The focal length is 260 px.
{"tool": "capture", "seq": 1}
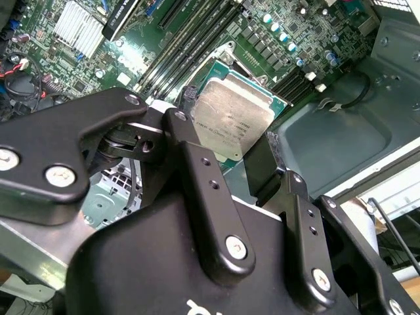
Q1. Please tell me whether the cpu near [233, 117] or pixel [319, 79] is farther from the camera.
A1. pixel [319, 79]

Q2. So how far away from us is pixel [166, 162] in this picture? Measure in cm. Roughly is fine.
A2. 10

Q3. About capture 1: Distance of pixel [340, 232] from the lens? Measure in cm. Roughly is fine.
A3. 11

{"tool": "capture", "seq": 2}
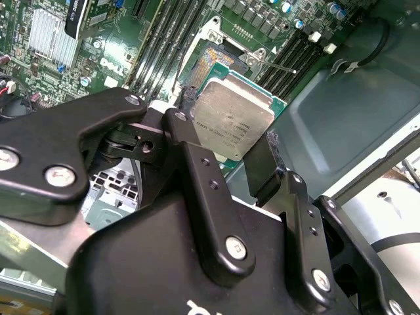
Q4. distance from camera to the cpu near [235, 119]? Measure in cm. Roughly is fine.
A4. 14

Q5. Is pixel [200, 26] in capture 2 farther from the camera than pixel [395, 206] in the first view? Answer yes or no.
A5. no

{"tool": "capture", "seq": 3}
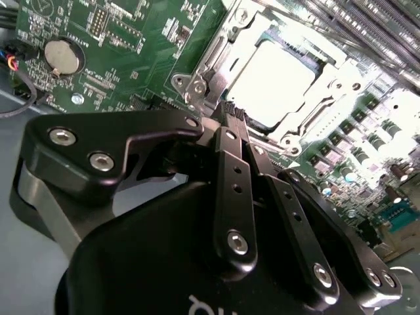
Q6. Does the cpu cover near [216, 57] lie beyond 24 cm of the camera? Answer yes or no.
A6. no

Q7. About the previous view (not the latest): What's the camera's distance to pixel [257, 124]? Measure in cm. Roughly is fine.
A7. 14

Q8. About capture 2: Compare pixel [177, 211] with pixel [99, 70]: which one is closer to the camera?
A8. pixel [177, 211]

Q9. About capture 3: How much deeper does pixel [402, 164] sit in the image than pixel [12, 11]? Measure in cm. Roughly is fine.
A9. 3

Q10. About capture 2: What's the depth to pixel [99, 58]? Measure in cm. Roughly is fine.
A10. 28

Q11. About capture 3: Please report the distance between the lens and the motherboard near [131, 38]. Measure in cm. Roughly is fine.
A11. 15

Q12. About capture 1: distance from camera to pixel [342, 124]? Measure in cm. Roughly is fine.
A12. 26

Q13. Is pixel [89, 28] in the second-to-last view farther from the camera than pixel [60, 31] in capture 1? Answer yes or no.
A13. no

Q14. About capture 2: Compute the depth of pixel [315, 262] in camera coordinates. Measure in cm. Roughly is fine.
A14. 8

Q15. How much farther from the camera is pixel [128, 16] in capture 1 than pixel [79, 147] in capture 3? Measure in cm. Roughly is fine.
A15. 14

